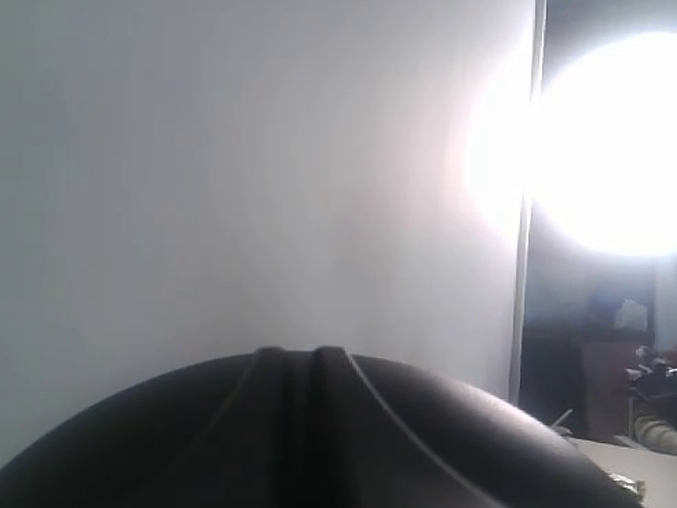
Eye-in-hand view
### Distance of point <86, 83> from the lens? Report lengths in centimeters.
49.7 centimeters

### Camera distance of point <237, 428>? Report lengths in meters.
0.087 meters

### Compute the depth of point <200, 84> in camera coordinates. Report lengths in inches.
23.5 inches

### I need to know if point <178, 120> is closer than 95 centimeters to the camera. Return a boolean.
True

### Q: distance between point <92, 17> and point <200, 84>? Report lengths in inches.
4.7 inches

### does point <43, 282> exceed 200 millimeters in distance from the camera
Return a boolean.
True

